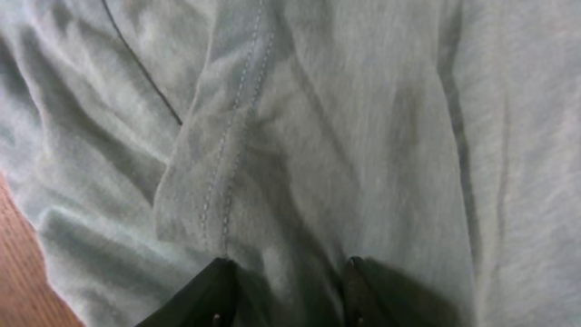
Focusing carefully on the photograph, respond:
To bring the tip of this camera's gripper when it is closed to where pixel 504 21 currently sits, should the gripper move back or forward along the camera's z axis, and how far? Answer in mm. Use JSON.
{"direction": "forward", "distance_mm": 21}

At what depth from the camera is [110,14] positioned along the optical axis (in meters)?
0.108

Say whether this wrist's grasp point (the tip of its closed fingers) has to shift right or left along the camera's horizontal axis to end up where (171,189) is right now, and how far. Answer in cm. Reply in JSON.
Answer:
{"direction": "left", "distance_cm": 3.9}

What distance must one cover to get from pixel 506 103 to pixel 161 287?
14.1cm

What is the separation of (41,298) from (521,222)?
0.167m

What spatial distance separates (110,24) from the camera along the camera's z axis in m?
0.108

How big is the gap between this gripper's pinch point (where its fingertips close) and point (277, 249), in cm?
0.7

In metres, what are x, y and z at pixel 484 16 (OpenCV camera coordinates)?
(0.078, -0.058, 0.115)

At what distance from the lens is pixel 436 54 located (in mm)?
110

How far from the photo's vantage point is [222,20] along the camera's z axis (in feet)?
0.357

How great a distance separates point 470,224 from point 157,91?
0.394ft

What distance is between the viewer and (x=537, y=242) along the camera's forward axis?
0.101 m

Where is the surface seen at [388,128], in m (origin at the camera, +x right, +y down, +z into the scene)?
(0.035, -0.012, 0.103)

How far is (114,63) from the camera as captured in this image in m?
0.104

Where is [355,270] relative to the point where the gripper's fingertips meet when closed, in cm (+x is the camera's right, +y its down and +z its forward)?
(1.9, -0.4, -1.2)

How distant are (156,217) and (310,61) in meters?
0.076

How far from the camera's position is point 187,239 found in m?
0.098

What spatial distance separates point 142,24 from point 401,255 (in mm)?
125

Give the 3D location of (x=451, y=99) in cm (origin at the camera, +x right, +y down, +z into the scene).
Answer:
(6.1, -2.4, 11.0)

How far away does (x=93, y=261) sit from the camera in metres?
0.097

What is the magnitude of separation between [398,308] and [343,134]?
0.059m

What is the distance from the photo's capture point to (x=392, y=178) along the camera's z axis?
0.102m
